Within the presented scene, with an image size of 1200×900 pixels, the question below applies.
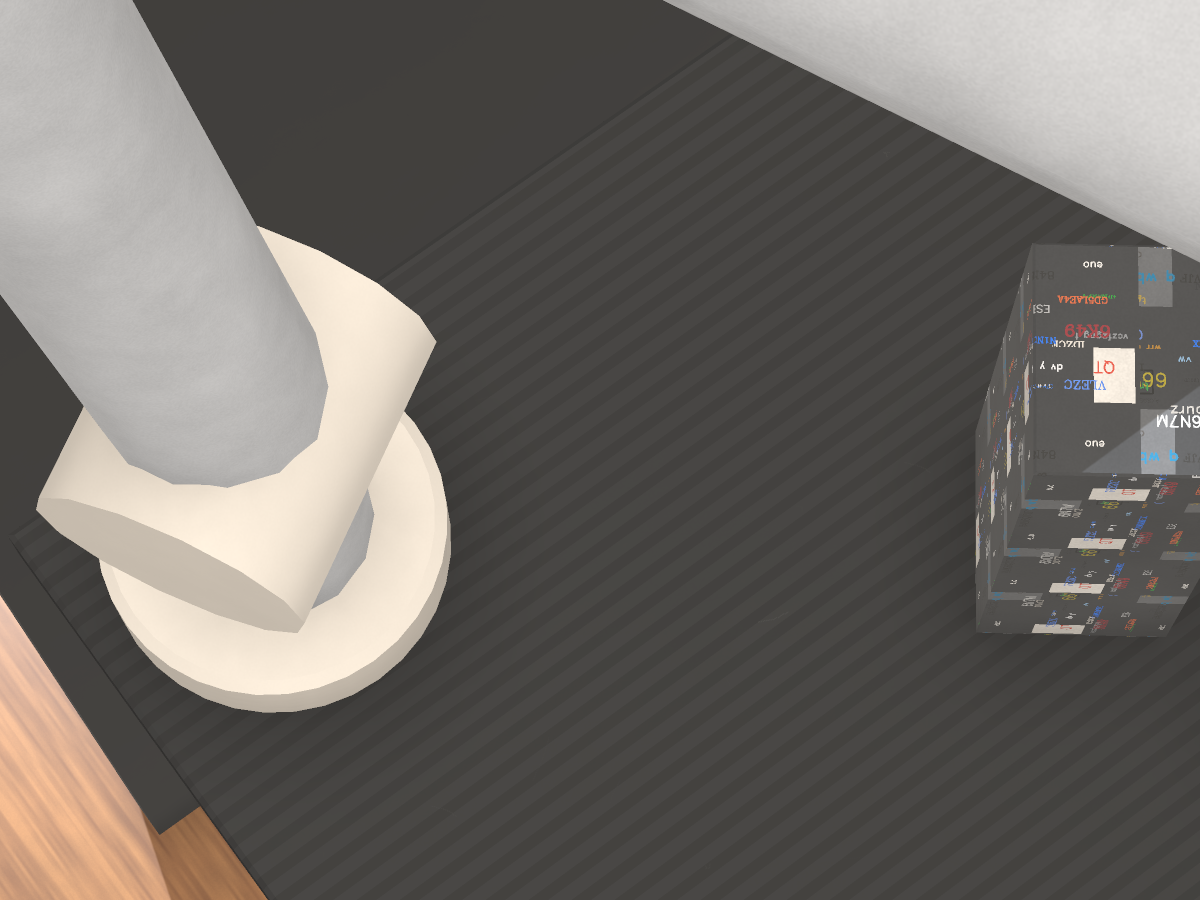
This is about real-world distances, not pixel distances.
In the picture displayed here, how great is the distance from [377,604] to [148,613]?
77mm

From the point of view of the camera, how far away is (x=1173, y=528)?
1144 mm

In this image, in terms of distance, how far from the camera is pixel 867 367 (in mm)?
1307

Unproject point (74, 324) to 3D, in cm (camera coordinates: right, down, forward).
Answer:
(-13.8, -3.3, 97.9)

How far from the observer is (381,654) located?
4.091 feet

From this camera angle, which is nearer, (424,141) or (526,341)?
(526,341)

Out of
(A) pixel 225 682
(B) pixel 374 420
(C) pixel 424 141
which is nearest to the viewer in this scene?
(B) pixel 374 420

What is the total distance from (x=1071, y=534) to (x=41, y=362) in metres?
0.428

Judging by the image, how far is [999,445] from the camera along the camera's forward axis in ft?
3.954

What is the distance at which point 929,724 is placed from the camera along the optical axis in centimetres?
127.0

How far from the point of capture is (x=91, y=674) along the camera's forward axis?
5.774 ft

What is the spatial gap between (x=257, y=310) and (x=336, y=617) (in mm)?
234

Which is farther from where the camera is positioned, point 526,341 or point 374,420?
point 526,341

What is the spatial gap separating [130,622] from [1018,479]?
1.017ft

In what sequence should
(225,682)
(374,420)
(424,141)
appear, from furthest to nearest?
(424,141)
(225,682)
(374,420)

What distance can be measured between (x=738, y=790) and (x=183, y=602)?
0.198m

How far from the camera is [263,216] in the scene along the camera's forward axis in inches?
55.49

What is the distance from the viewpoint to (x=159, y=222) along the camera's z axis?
947mm

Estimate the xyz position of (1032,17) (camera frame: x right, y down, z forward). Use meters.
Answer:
(0.066, -0.066, 0.569)

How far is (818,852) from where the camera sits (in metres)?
1.258

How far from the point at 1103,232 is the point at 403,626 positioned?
11.37 inches

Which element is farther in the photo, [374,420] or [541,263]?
[541,263]

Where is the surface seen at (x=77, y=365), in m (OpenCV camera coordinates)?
(-0.142, -0.023, 1.013)
